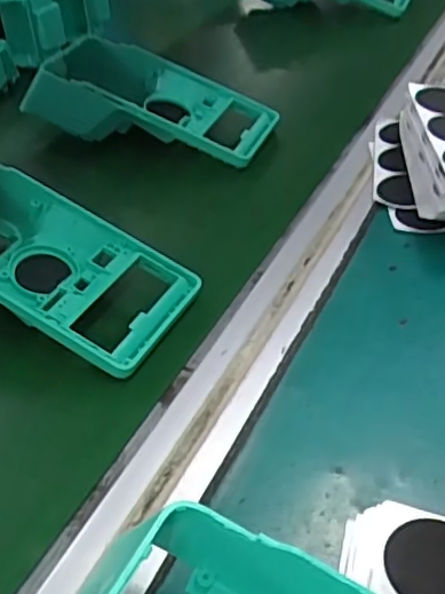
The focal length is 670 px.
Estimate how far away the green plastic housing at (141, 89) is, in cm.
51.4
